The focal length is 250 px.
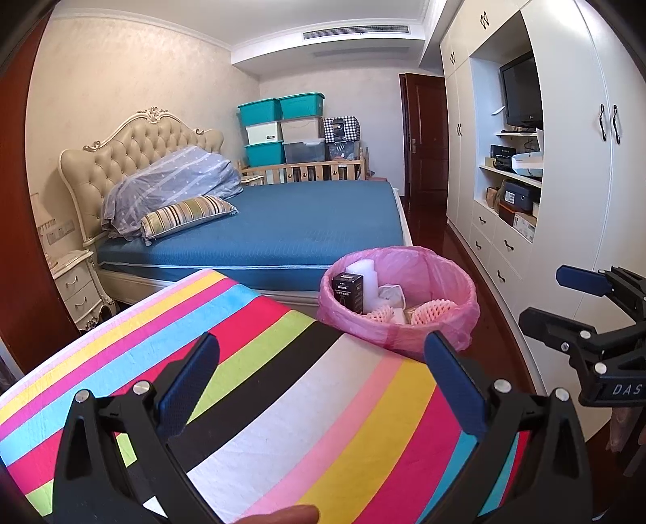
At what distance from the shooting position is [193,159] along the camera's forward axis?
5.555 ft

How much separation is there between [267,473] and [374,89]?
428.1cm

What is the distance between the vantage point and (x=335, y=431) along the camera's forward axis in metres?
0.18

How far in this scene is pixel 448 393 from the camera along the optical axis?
0.08 meters

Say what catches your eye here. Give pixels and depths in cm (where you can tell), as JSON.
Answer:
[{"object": "pink liner", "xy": [428, 294]}, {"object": "striped table", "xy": [259, 387], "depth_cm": 23.2}, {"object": "blue cover", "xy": [283, 226], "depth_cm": 109.0}, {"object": "TV", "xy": [521, 93]}, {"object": "black box", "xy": [347, 291], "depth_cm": 38.5}]

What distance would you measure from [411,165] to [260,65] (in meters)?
2.88

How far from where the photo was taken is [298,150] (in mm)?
3060

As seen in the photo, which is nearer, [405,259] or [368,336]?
[368,336]

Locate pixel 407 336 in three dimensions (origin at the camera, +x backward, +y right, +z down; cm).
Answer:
(-26.3, 9.6, 8.0)

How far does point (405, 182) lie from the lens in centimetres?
368.4

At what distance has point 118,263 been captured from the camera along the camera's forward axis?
46.32 inches

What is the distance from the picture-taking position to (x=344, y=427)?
0.616 ft

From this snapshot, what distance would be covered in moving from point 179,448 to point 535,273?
1354 mm

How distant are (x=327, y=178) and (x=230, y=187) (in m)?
1.52

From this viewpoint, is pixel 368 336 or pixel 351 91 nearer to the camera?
pixel 368 336

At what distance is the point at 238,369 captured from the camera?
10.01 inches

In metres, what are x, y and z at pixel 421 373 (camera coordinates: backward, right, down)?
(-0.234, 0.105, 0.115)
